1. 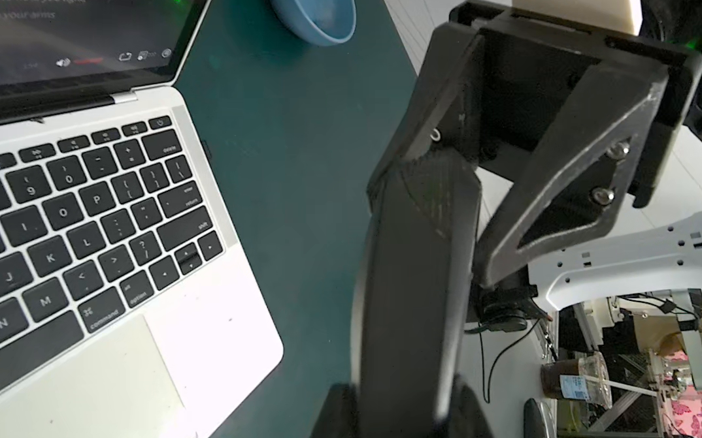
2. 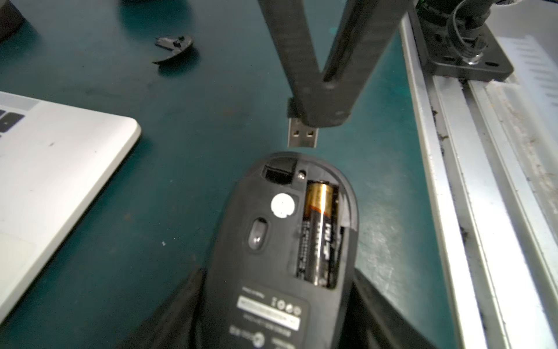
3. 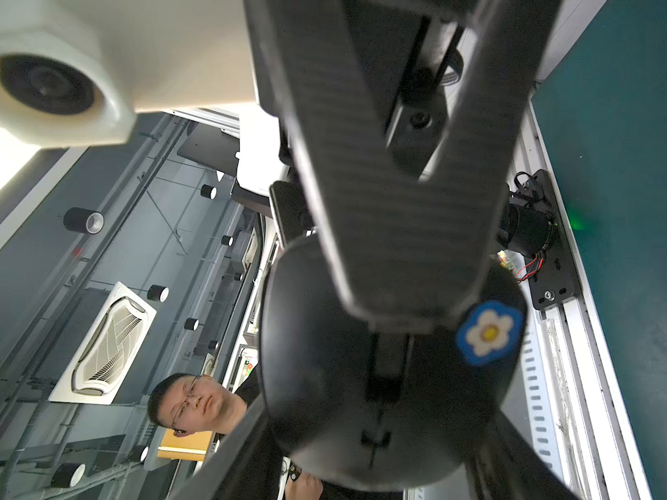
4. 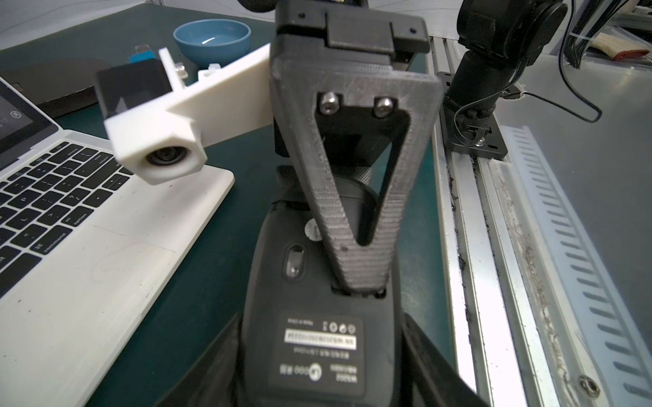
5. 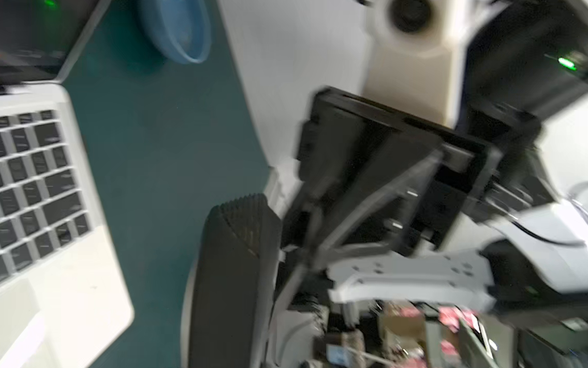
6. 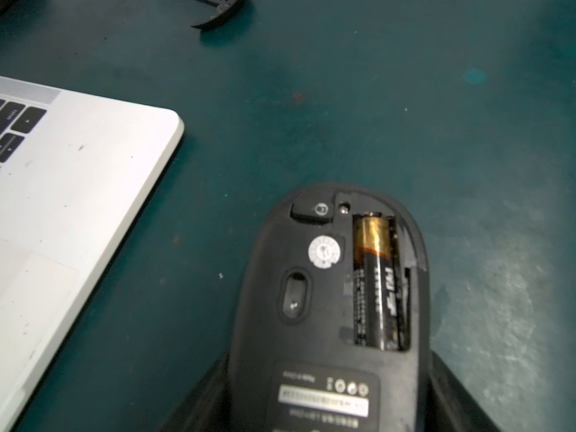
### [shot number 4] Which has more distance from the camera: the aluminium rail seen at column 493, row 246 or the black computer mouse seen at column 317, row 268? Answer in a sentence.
Given the black computer mouse seen at column 317, row 268 and the aluminium rail seen at column 493, row 246, the farther one from the lens is the aluminium rail.

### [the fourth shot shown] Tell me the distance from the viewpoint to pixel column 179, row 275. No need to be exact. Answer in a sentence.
The distance from the camera to pixel column 179, row 275 is 167 millimetres.

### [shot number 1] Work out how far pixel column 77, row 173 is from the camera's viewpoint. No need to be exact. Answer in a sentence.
The range from the camera to pixel column 77, row 173 is 274 millimetres.

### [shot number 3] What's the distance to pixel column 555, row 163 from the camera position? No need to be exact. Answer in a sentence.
The distance between the camera and pixel column 555, row 163 comes out to 386 millimetres.

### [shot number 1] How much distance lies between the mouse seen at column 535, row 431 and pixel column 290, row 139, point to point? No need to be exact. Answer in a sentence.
Measured in 3D, the distance from the mouse seen at column 535, row 431 to pixel column 290, row 139 is 696 millimetres.

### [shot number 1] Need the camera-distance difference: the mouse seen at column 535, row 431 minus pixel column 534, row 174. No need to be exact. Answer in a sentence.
Relative to the camera, the mouse seen at column 535, row 431 is deeper than pixel column 534, row 174 by 674 millimetres.

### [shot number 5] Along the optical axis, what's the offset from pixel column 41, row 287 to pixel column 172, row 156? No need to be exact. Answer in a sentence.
With pixel column 41, row 287 set to zero depth, pixel column 172, row 156 sits at 194 millimetres.

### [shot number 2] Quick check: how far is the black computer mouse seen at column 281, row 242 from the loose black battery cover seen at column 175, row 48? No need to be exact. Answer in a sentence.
The real-world distance between the black computer mouse seen at column 281, row 242 and the loose black battery cover seen at column 175, row 48 is approximately 225 millimetres.

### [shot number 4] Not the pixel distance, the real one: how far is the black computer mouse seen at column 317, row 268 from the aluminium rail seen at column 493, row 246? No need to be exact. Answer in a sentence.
The aluminium rail seen at column 493, row 246 lies at a distance from the black computer mouse seen at column 317, row 268 of about 197 millimetres.

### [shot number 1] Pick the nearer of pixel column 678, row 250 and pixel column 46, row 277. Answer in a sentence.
In the comparison between pixel column 678, row 250 and pixel column 46, row 277, the closer to the camera is pixel column 46, row 277.

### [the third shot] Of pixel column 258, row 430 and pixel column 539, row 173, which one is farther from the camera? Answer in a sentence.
Looking at pixel column 539, row 173 and pixel column 258, row 430, the one further back is pixel column 539, row 173.

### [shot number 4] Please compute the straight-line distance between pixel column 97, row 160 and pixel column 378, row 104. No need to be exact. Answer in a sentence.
Pixel column 97, row 160 and pixel column 378, row 104 sit about 278 millimetres from each other.

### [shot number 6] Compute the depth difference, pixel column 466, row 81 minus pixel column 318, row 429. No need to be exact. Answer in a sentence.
Along the optical axis, pixel column 466, row 81 is offset behind pixel column 318, row 429 by 68 millimetres.

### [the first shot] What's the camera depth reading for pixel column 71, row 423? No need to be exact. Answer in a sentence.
The range from the camera to pixel column 71, row 423 is 258 millimetres.

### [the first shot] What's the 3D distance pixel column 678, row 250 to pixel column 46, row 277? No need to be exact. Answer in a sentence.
The segment joining pixel column 678, row 250 and pixel column 46, row 277 has a length of 512 millimetres.

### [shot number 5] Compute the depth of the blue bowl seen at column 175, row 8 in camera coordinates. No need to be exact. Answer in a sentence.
The camera is separated from the blue bowl seen at column 175, row 8 by 441 millimetres.

